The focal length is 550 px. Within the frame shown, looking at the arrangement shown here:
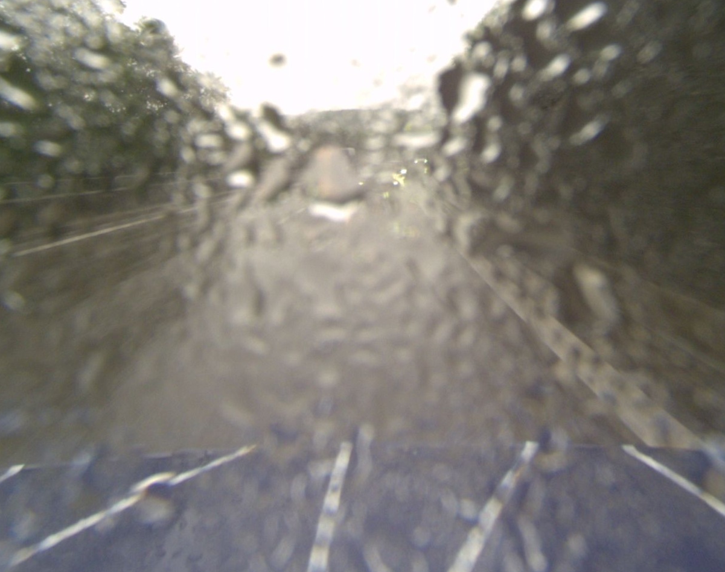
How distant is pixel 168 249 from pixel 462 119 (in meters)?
18.2

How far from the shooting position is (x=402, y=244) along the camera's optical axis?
1053 centimetres

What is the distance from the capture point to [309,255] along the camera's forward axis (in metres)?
9.72

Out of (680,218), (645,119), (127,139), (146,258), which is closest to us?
(680,218)

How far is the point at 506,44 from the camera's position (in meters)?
16.9

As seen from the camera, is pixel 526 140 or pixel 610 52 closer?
pixel 610 52

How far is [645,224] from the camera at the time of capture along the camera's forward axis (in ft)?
20.6

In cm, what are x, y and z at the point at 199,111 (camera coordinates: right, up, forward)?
(-1083, 1140, 3438)

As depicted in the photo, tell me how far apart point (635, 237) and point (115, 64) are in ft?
96.5

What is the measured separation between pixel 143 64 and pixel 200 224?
22.8 meters

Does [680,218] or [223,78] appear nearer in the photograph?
[680,218]

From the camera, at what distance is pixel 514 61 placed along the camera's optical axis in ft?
49.4

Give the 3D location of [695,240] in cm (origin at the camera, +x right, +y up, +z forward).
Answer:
(319, 47, 540)

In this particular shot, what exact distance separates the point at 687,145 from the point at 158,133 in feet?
110

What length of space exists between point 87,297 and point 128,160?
2144 cm

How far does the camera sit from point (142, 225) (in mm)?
15199

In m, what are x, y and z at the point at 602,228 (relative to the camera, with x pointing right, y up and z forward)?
(3.19, 0.80, 7.45)

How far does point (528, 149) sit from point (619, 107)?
419cm

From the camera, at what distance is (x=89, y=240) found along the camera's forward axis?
1254 centimetres

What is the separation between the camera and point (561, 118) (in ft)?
32.1

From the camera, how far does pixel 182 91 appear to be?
32592 mm

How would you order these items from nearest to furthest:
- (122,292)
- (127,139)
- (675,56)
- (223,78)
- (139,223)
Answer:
(675,56) < (122,292) < (139,223) < (127,139) < (223,78)

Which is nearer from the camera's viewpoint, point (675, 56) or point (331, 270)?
point (675, 56)
